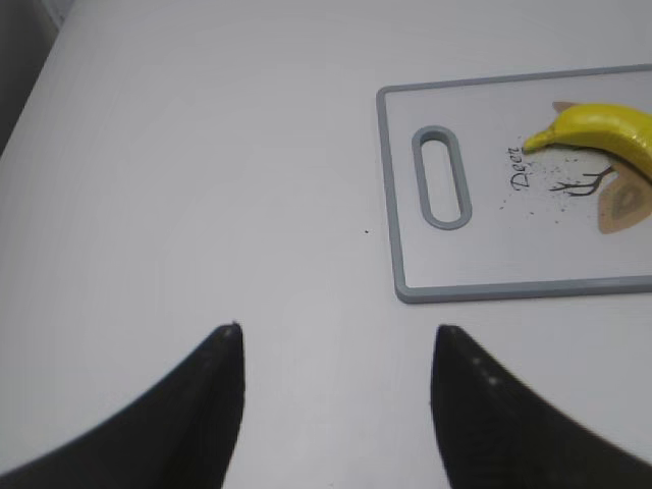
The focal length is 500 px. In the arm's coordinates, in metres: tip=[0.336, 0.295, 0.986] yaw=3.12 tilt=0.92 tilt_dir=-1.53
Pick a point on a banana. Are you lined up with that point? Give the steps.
Banana: at (618, 129)
Going straight down, the gripper lands at: (358, 479)
Offset right in the picture ≈ 0.215 m
Offset up in the picture ≈ 0.251 m
Picture right, in the arm's axes = (cos(yaw), sin(yaw)) = (cos(3.12), sin(3.12)) = (-1.000, 0.022)
Picture up, in the arm's axes = (-sin(yaw), cos(yaw)) = (-0.022, -1.000)
Move = offset right × picture right + offset up × picture up = 0.215 × (-1.000, 0.022) + 0.251 × (-0.022, -1.000) = (-0.221, -0.246) m
Goal = tip + move = (0.336, 0.295) + (-0.221, -0.246) = (0.115, 0.049) m
Length of the move = √((-0.221)² + (-0.246)²) = 0.331 m
Lined up (within 0.02 m)? 0.331 ≥ 0.02, so no
